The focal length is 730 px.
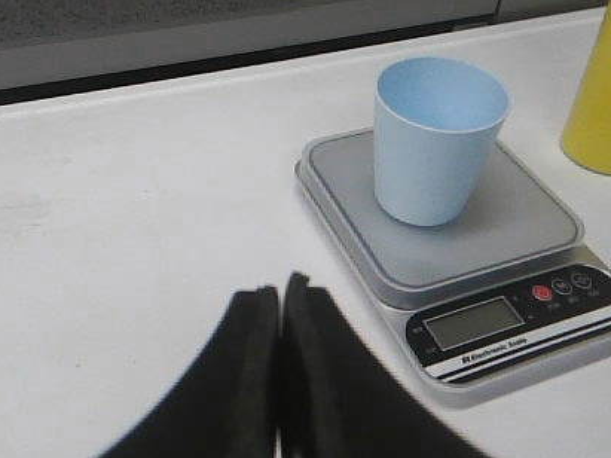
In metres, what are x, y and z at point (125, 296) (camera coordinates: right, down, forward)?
(-0.109, 0.041, 0.442)

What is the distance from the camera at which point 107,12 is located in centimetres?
54.5

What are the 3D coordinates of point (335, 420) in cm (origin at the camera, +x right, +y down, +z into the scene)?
(0.3, 2.0, 8.0)

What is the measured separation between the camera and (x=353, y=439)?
2.98 inches

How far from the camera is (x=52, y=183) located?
1.671ft

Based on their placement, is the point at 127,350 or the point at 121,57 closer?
the point at 127,350

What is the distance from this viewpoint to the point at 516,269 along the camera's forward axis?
17.39 inches

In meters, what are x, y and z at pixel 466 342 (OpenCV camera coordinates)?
(0.088, 0.062, 0.410)

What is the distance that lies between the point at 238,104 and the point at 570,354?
31.3 cm

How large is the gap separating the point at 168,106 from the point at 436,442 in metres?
0.537

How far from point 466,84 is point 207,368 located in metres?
0.374

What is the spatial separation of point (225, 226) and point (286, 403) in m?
0.389

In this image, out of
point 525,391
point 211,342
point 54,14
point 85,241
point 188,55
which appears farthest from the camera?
point 188,55

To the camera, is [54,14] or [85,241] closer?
[85,241]

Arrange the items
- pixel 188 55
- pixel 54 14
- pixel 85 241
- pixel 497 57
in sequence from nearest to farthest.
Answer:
pixel 85 241, pixel 54 14, pixel 188 55, pixel 497 57

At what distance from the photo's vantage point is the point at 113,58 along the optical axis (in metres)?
0.589

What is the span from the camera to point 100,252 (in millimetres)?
467

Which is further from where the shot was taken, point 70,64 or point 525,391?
point 70,64

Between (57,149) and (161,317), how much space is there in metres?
0.181

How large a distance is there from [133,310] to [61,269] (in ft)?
0.188

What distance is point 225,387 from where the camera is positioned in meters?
0.088

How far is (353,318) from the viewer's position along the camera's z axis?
0.442 meters

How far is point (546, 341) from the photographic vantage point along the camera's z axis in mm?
416
